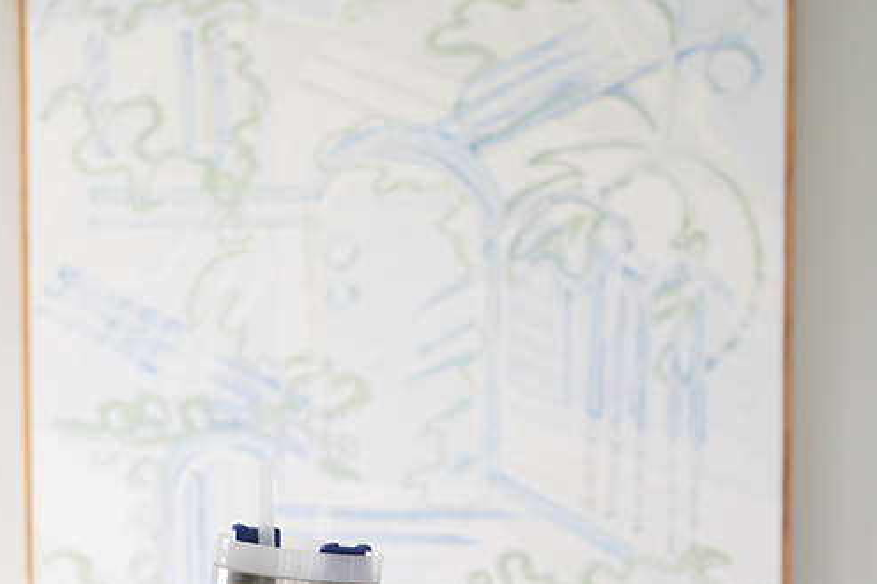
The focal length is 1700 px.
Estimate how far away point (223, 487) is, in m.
1.972
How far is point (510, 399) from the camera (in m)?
1.970
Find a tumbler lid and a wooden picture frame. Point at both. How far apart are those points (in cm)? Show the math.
Tumbler lid: pixel (299, 570), depth ≈ 96.3 cm
Wooden picture frame: pixel (421, 303), depth ≈ 197.1 cm
Difference in the image plane ≈ 31.6 cm
Depth difference = 197.1 − 96.3 = 100.8 cm
Distance = √(difference in the image plane² + depth difference²) = √(31.6² + 100.8²) = 105.6 cm
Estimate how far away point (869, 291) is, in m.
1.994
